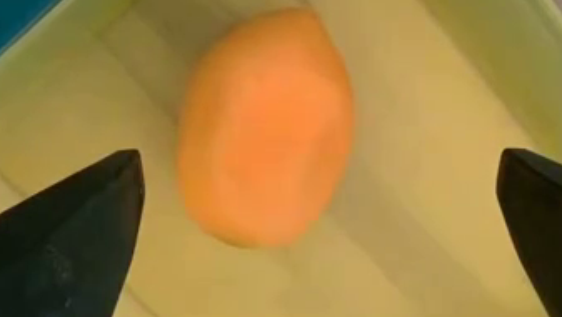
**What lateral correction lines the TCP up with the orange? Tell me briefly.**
Around 0.5 in to the left.

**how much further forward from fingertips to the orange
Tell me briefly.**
1.6 in forward.

